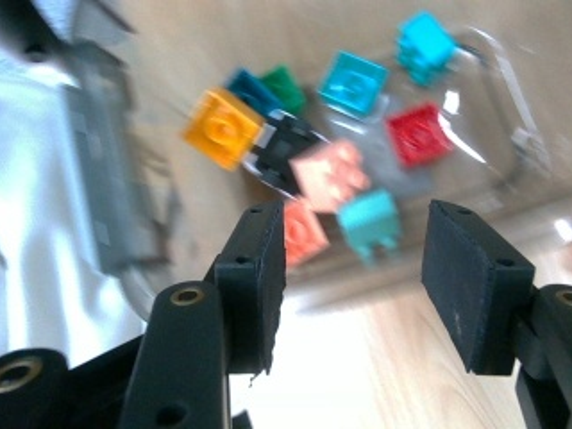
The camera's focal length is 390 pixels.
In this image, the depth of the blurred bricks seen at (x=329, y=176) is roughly 22 cm.
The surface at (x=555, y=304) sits 6 cm from the camera.
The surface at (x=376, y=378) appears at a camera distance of 24 cm.
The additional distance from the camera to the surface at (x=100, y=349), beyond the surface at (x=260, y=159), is 6 cm.
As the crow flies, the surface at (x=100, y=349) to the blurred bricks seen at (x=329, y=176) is 20 cm.
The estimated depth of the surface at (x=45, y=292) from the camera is 27 cm.
